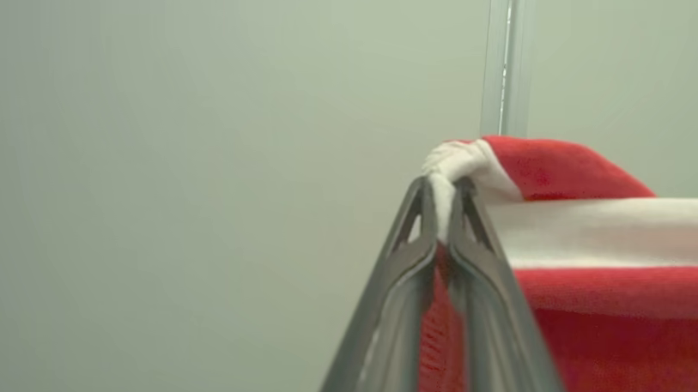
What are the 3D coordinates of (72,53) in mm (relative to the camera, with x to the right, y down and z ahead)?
(-288, -151, 477)

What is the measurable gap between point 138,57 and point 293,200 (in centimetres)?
22.8

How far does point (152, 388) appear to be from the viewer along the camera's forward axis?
19.31 inches

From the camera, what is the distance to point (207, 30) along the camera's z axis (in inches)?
19.67

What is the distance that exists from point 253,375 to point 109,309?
0.542 feet

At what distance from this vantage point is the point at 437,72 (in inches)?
21.59

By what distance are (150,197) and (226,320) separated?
0.515 feet

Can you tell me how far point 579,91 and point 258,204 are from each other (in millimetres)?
460

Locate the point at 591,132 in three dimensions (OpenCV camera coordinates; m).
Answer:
(0.346, -0.090, 0.546)

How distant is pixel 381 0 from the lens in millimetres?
535

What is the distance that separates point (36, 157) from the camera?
47.2cm

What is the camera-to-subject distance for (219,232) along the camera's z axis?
0.501 meters

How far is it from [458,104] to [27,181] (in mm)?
489

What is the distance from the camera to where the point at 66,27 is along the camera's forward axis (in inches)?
18.72

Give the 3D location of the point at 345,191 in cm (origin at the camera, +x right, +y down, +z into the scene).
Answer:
(-0.2, -0.6, 52.7)

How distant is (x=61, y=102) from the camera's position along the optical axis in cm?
47.6

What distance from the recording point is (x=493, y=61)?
0.553 metres

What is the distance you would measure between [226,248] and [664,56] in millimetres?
682
